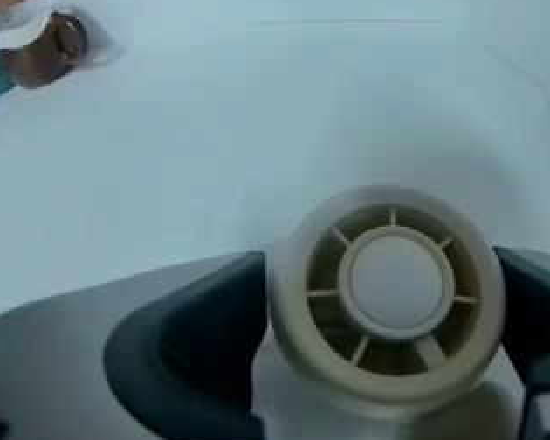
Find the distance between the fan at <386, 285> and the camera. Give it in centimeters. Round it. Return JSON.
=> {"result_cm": 9}
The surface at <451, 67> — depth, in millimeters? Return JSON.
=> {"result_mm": 214}
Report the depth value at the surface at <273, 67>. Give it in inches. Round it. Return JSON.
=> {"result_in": 9}
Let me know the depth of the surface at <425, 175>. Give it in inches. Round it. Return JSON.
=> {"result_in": 6}
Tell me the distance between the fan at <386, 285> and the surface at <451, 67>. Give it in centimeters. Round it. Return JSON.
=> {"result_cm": 27}
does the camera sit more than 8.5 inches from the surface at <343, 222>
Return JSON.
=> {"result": false}
